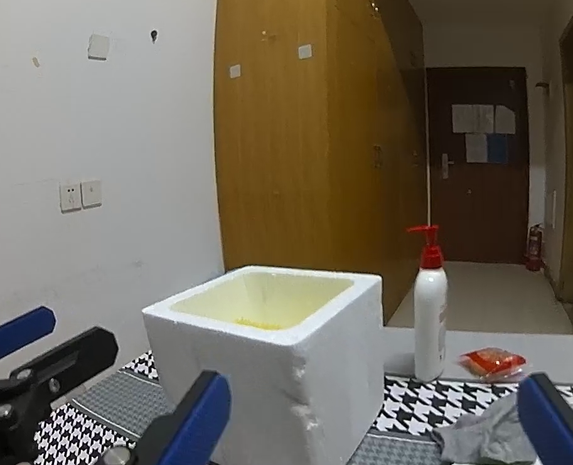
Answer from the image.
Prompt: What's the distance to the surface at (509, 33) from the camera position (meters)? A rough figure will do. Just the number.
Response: 3.06

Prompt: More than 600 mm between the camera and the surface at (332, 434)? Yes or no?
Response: no

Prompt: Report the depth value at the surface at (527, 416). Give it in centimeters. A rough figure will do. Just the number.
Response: 8

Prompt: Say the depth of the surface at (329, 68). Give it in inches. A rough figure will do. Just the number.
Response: 59

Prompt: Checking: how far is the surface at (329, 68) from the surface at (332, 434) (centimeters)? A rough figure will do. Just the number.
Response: 149

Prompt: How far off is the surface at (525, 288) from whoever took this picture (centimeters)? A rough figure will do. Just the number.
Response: 272

